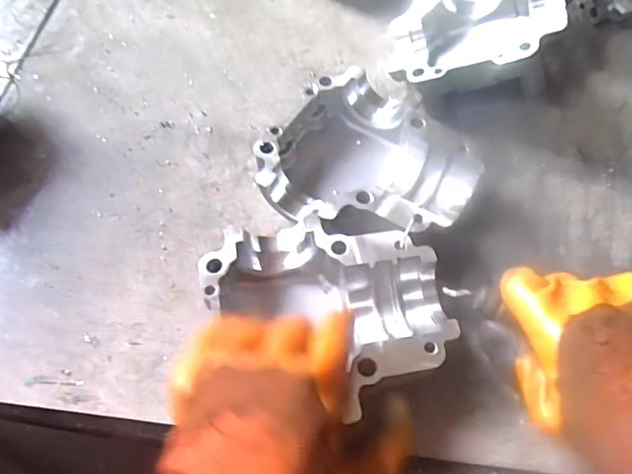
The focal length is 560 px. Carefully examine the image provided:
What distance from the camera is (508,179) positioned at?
0.440 meters

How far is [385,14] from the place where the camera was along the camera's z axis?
0.545 metres

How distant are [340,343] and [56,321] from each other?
0.699 feet

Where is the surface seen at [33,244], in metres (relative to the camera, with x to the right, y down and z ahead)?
(-0.208, 0.006, 0.414)

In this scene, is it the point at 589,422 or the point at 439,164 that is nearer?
the point at 589,422

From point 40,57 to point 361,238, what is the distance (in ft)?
1.182

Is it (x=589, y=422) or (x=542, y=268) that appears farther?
(x=542, y=268)

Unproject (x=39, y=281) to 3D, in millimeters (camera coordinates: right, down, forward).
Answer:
(-195, 32, 397)

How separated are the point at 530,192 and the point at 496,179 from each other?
0.090ft

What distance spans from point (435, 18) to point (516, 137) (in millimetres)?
126

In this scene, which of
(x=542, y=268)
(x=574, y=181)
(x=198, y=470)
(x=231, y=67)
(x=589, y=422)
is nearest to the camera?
(x=198, y=470)

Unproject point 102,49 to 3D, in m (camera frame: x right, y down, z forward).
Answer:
(-0.199, -0.175, 0.523)

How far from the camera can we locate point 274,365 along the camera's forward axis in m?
0.261

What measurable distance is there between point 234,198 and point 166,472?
0.749ft

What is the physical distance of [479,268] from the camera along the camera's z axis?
15.74 inches

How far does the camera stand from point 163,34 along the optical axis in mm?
530

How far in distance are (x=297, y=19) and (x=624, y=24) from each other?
317mm

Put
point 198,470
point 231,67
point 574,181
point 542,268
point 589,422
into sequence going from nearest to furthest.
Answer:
point 198,470
point 589,422
point 542,268
point 574,181
point 231,67

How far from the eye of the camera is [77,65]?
51.0 centimetres

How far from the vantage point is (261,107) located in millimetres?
485

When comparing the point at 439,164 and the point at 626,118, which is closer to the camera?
the point at 439,164

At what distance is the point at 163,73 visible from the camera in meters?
0.503

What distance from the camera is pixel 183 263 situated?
0.406 meters
